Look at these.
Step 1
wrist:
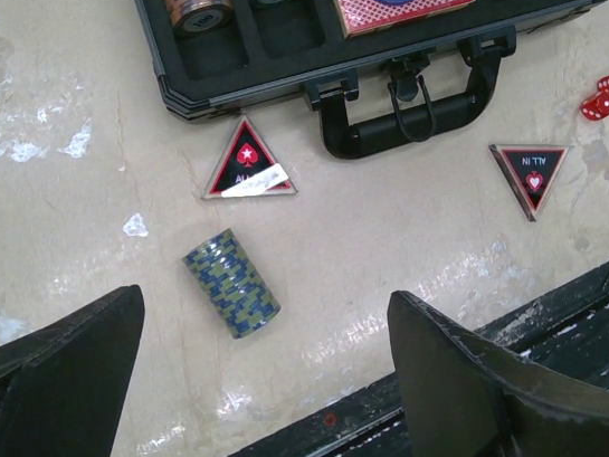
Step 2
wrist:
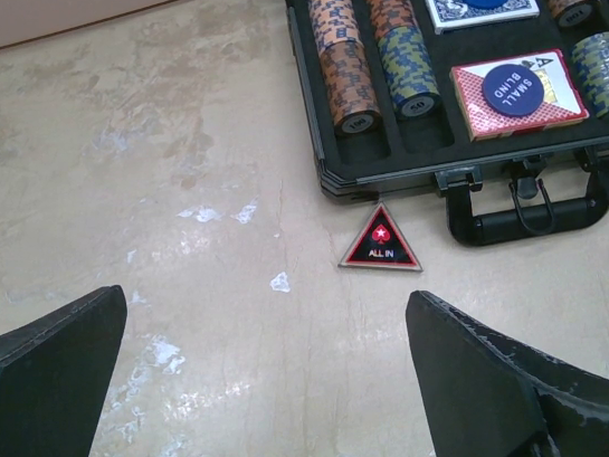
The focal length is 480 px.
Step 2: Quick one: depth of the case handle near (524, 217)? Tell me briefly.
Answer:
The z-distance from the camera to the case handle near (524, 217) is 39.4 centimetres.
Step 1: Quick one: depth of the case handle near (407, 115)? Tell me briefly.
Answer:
The camera sees the case handle near (407, 115) at a depth of 35.2 centimetres.
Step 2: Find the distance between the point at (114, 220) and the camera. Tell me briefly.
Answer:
The point at (114, 220) lies at roughly 43.0 centimetres from the camera.
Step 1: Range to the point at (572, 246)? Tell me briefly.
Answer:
Seen from the camera, the point at (572, 246) lies at a depth of 40.4 centimetres.
